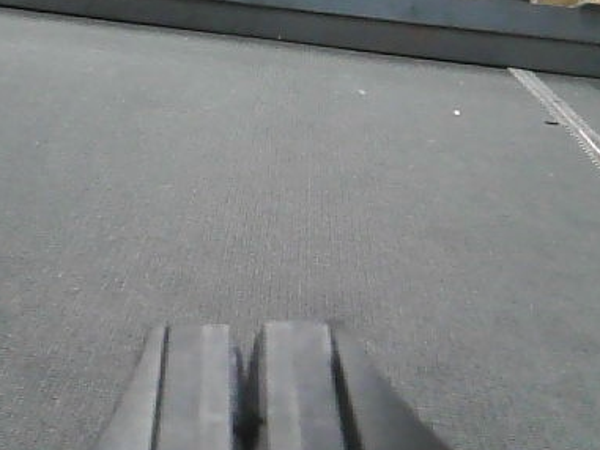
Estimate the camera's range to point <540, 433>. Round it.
Looks like 14 inches.

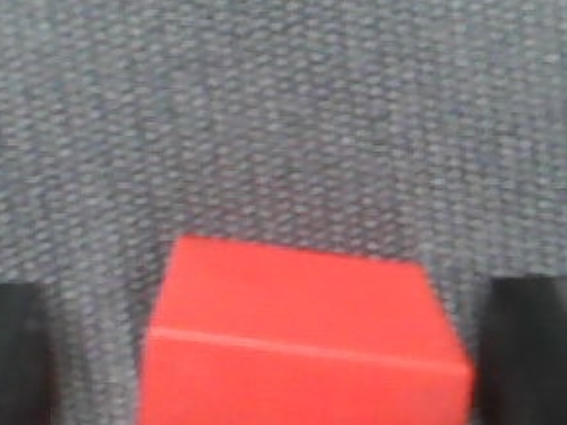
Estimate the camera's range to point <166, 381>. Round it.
Looks like 4 inches.

